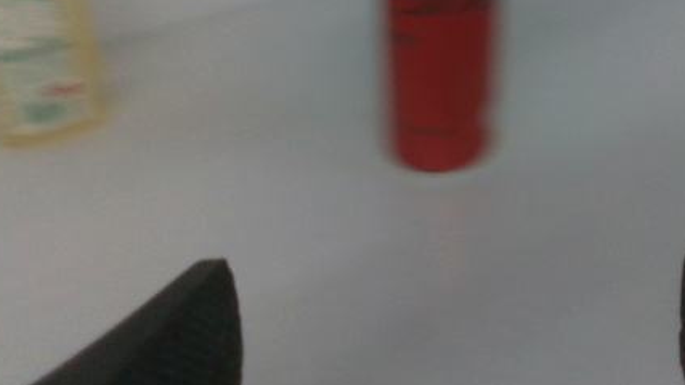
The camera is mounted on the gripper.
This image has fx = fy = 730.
Query: If I want the jaws centered on the red can vertically in the wrist view, how far up or down do I go? Measure in cm.
Result: up: 1 cm
Query: How far does the arm still need to advance before the fingertips are even with the red can?
[1] 2 cm
[2] 21 cm
[3] 10 cm
[4] 5 cm
Result: 2
